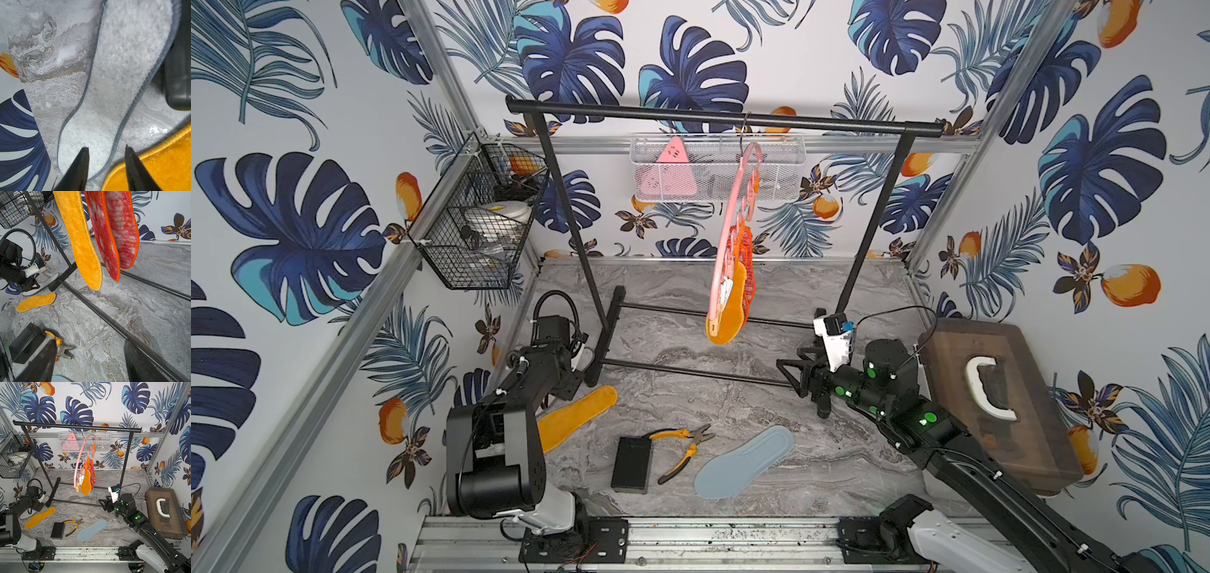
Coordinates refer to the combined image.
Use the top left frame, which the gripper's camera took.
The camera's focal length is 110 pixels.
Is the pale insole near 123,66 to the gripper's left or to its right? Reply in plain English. I'd say right.
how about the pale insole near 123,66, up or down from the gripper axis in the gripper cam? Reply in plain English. Up.
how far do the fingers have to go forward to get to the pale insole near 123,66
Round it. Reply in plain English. Still 5 centimeters.
